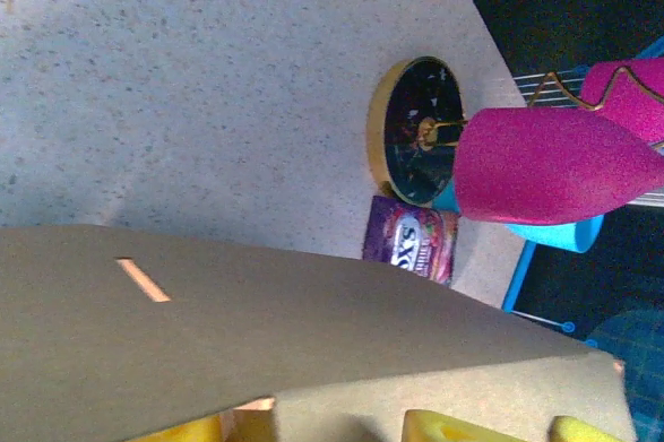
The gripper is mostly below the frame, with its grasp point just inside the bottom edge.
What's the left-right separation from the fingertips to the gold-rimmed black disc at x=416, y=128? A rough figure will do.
For the gold-rimmed black disc at x=416, y=128: 109 millimeters right.

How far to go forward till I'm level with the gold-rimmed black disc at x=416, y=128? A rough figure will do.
Approximately 416 millimeters.

